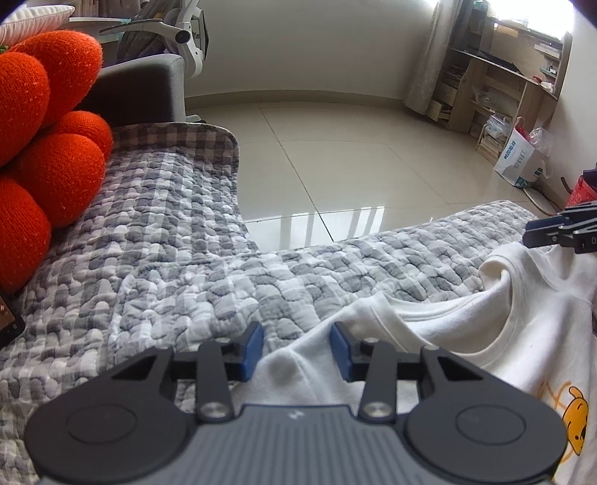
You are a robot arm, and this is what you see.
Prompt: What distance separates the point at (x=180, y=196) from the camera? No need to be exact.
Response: 13 in

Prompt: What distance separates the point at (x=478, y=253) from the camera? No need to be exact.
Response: 9 in

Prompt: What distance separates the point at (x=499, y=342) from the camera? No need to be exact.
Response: 6 in

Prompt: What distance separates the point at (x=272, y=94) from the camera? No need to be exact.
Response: 67 in

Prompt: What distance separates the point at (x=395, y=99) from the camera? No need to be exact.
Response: 76 in

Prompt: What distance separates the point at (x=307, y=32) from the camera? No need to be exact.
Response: 56 in

